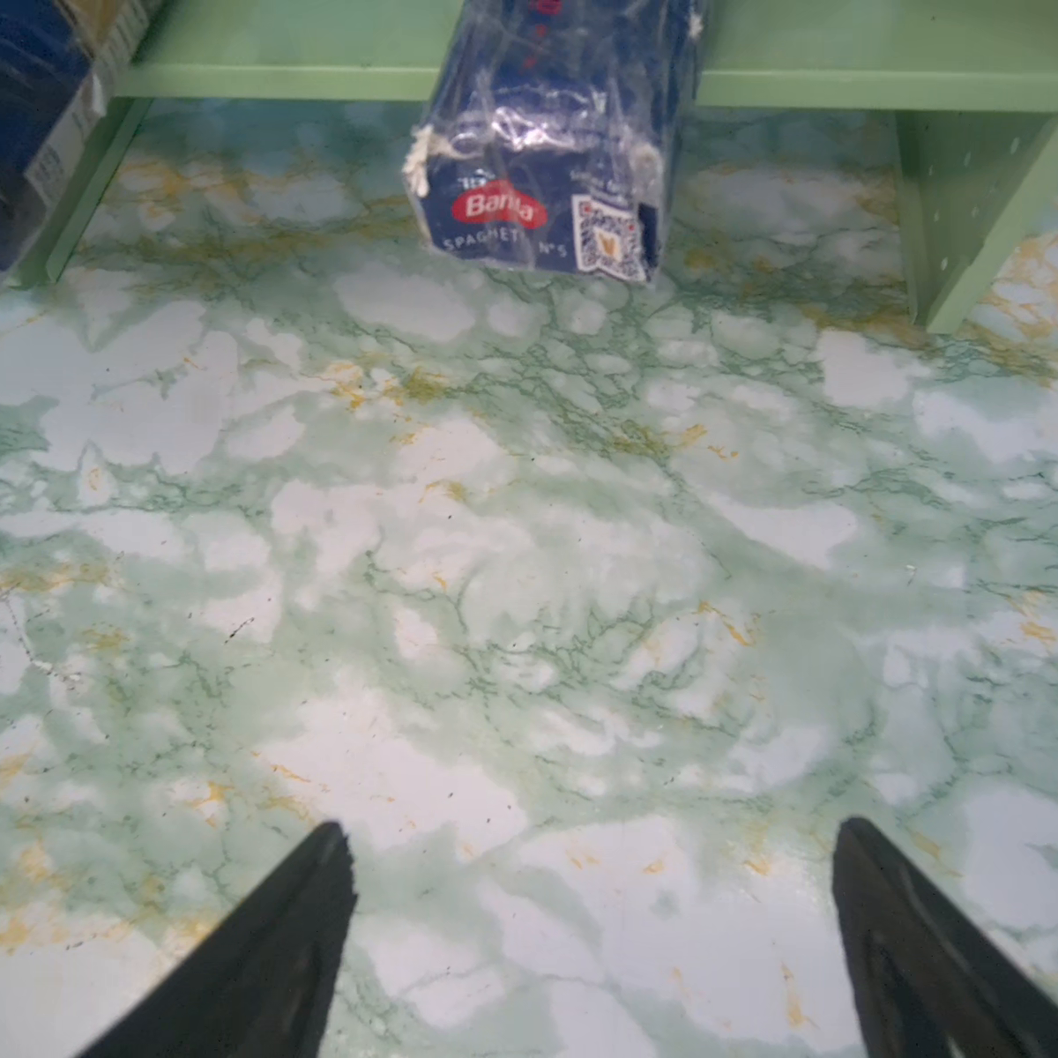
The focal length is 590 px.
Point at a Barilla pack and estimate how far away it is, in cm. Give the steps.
Location: (545, 141)
Endpoints: (426, 110), (677, 142)
Size in the image = √((677 − 426)² + (142 − 110)²) = 253 px
Actual size ≈ 5.8 cm
Depth = focal length × actual size / size in the image = 590 × 5.8 / 253 = 13.5 cm
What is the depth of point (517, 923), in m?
0.21
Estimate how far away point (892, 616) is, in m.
0.25
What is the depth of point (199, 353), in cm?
31.4
